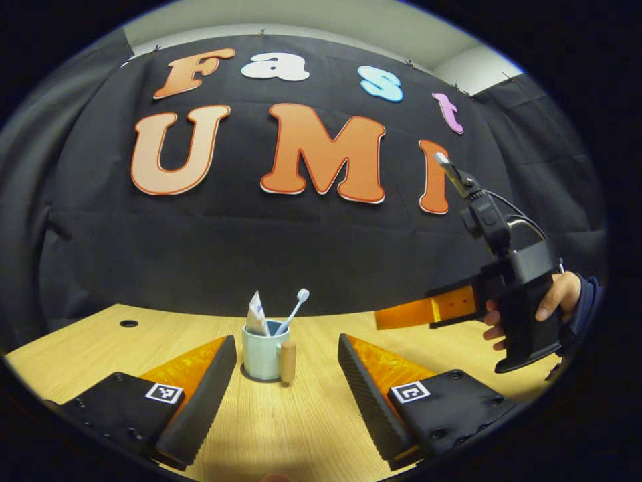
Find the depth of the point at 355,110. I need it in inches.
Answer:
Approx. 23.6 inches
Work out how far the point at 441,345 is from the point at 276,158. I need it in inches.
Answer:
Approx. 28.7 inches
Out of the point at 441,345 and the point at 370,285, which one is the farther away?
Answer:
The point at 370,285
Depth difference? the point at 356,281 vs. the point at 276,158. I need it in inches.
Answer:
Approx. 4.9 inches
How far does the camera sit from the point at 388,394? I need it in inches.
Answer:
Approx. 2.8 inches
